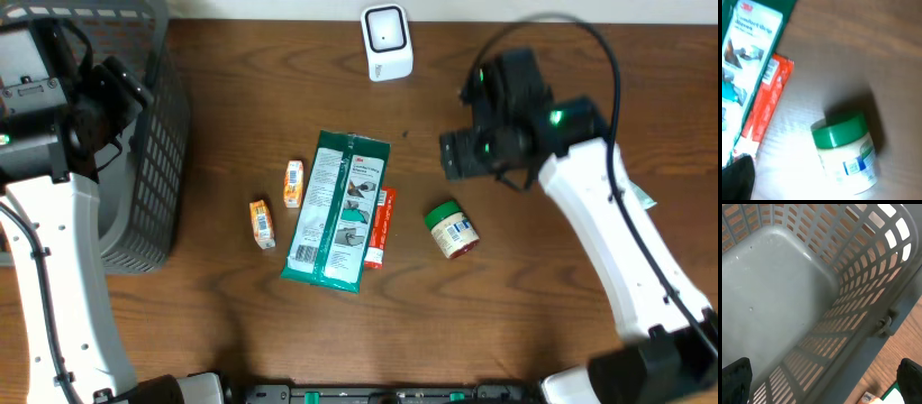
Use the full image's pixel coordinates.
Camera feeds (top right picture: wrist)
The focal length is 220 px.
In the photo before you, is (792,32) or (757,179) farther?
(757,179)

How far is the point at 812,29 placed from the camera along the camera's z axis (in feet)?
0.963

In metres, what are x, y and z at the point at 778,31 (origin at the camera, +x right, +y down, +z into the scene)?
(-0.056, -0.090, 0.294)

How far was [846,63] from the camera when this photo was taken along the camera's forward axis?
29.2cm

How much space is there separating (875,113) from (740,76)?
18.7cm

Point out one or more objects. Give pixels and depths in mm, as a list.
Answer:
- jar (846, 152): 244 mm

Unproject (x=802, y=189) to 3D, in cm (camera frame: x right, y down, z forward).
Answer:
(-2.7, 13.1, 33.5)

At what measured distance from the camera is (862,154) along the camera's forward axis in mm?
247

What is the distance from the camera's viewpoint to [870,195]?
0.317 m

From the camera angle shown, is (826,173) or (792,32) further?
(792,32)

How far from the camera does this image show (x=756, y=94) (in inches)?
12.29

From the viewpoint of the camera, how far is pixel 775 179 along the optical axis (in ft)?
1.118

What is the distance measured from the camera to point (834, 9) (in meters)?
0.284

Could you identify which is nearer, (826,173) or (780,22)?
(826,173)

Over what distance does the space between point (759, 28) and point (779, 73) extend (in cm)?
6.3

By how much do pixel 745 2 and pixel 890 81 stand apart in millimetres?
215

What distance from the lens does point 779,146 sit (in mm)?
331

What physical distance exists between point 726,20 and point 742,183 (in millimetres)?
268
